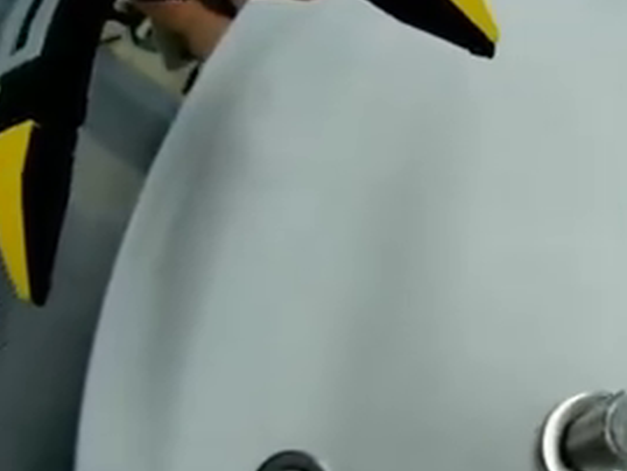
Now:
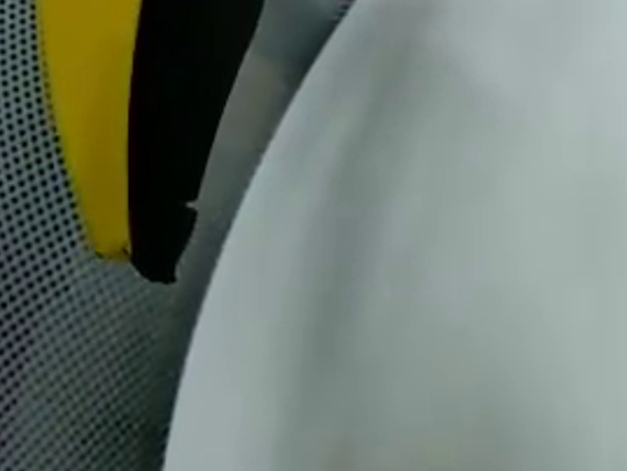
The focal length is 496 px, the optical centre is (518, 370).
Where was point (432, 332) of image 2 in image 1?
[223, 332]
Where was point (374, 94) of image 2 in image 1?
[191, 176]
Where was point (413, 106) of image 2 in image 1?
[214, 180]
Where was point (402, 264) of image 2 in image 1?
[205, 291]
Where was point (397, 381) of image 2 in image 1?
[204, 368]
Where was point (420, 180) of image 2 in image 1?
[216, 233]
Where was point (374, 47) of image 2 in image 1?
[193, 139]
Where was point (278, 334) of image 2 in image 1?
[138, 350]
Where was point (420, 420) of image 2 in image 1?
[218, 391]
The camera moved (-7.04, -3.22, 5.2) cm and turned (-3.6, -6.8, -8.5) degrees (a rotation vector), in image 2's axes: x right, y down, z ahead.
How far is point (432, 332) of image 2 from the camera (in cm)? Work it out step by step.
Same point in image 1: (223, 332)
Lens distortion: too large to triangulate
Depth ~ 13.4 cm
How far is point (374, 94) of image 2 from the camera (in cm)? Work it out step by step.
Same point in image 1: (191, 176)
Lens distortion: too large to triangulate
Depth ~ 15.0 cm
